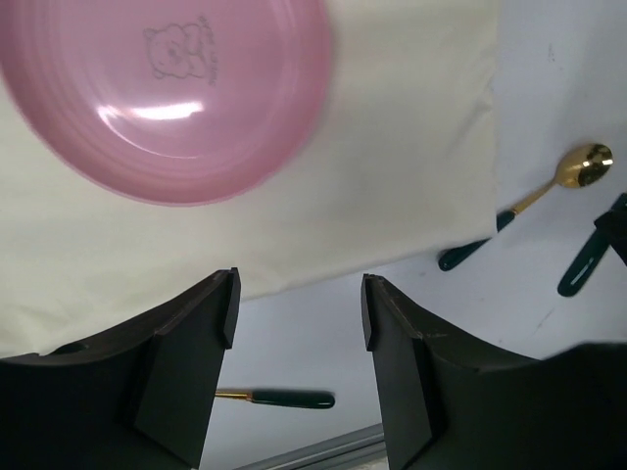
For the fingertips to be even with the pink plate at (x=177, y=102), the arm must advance sixteen centimetres.
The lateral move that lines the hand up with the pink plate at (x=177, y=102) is nine centimetres to the left.
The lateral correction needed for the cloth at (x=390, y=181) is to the right.
